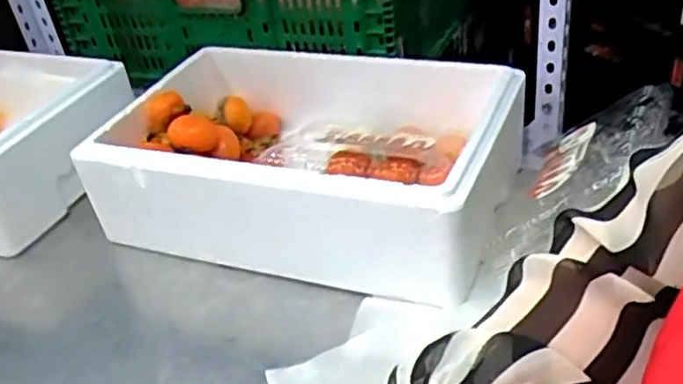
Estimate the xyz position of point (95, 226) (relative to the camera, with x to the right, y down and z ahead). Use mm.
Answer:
(-304, 44, 853)

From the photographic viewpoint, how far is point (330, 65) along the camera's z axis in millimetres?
894

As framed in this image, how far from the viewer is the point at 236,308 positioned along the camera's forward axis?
2.427ft

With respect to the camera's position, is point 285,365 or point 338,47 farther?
point 338,47

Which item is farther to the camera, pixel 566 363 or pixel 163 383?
pixel 163 383

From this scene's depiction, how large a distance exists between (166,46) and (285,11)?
23.0 centimetres

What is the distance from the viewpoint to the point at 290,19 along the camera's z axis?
1058 millimetres

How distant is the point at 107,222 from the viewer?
0.82m

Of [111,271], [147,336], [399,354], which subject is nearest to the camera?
[399,354]

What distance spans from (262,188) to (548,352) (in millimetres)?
434

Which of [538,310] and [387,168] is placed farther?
[387,168]

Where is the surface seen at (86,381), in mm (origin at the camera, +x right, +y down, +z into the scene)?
(-245, 183, 652)

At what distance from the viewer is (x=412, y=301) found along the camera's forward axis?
27.20 inches

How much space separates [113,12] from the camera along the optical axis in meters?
1.12

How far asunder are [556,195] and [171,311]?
1.364ft

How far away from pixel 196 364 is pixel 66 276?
0.23 meters

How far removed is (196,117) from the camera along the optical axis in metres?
0.84

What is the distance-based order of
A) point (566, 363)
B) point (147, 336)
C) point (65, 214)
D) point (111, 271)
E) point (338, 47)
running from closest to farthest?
point (566, 363), point (147, 336), point (111, 271), point (65, 214), point (338, 47)

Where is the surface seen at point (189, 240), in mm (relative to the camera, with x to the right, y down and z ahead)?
(-174, 55, 786)

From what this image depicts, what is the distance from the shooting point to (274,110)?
93.6 cm

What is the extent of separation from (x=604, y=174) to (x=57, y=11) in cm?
86.6

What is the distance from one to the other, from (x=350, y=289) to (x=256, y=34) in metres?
0.52

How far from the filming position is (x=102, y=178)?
76.8cm
